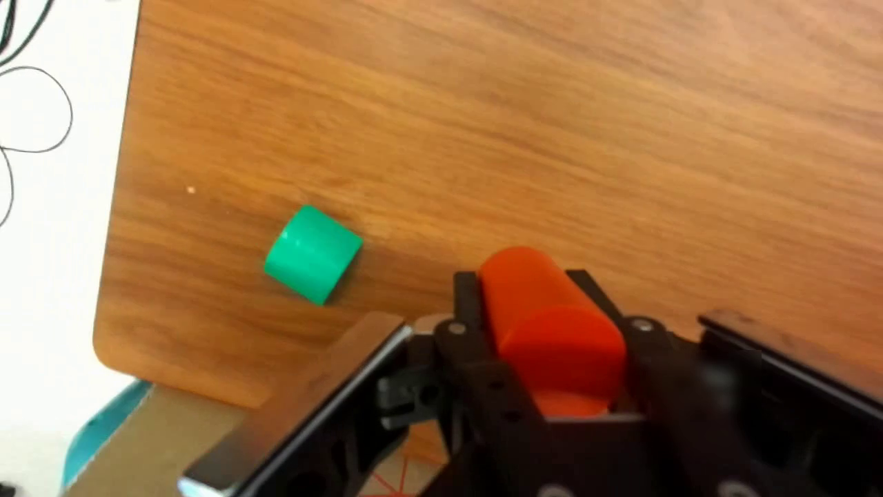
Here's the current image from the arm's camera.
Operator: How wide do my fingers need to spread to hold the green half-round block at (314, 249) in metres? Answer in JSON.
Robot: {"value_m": 0.030}
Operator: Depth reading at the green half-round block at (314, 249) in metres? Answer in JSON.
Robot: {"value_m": 0.212}
